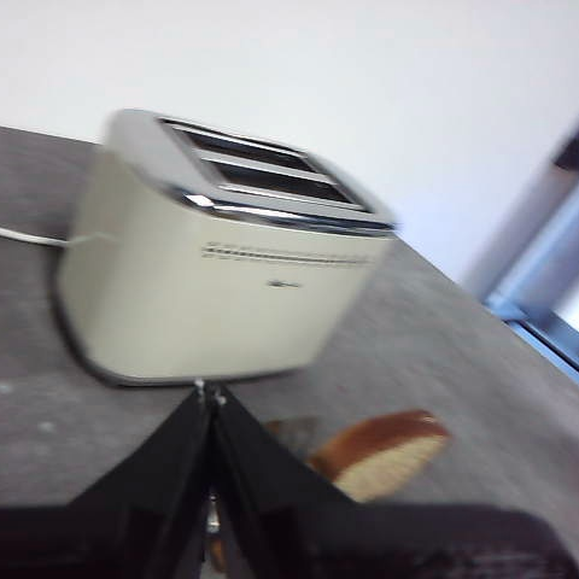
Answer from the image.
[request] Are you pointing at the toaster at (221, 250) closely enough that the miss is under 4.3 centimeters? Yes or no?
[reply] yes
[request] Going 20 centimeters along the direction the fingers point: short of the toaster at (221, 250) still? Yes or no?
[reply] yes
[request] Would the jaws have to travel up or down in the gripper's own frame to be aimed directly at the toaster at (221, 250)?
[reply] down
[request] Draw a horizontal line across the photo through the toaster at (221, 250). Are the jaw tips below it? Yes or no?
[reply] yes
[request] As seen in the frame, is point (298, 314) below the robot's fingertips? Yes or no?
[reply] no
